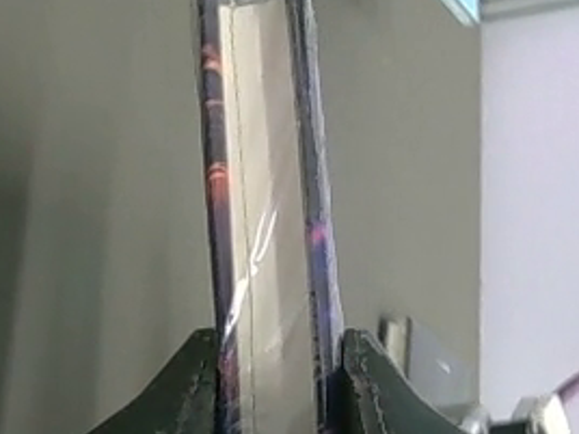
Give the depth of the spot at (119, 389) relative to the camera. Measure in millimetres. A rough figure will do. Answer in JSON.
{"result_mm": 330}

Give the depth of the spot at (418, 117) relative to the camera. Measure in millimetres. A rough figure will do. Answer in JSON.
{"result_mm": 696}

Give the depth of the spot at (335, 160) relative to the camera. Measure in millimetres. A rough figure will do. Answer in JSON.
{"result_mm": 540}

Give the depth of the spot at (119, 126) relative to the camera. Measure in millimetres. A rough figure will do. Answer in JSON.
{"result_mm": 344}

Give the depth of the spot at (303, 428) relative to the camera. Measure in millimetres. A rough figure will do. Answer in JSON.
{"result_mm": 117}

